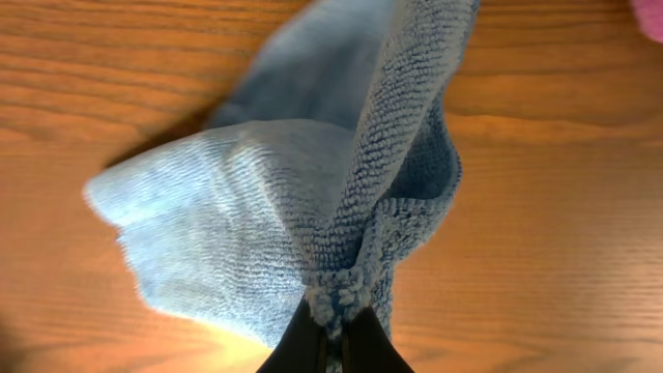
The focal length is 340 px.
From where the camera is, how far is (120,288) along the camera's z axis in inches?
11.03

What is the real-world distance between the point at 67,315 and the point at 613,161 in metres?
0.45

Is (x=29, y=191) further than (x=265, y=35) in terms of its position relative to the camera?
Yes

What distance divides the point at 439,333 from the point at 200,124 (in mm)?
254

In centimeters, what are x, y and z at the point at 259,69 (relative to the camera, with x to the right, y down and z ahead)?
(-4.6, -7.7, 22.4)

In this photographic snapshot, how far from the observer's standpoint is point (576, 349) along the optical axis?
283 millimetres

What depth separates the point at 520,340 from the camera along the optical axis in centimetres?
28.2

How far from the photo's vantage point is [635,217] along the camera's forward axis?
0.25 meters

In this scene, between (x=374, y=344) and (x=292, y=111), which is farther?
(x=292, y=111)

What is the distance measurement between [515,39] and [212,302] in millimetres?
279

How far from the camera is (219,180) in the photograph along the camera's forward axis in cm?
23.1

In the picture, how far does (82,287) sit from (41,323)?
5.9 cm

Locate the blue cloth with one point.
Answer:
[259,197]

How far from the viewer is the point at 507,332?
280 millimetres

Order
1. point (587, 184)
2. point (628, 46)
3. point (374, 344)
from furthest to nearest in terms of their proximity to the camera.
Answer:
point (587, 184) > point (628, 46) > point (374, 344)

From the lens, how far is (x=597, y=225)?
25.0 centimetres

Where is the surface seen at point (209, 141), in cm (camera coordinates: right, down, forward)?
(-8.0, -2.9, 22.6)

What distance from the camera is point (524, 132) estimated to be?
231mm
